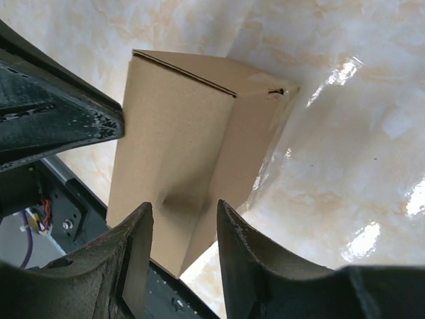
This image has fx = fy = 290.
From the fingertips, the distance to the box at (185, 130) comes to 1.6 inches.
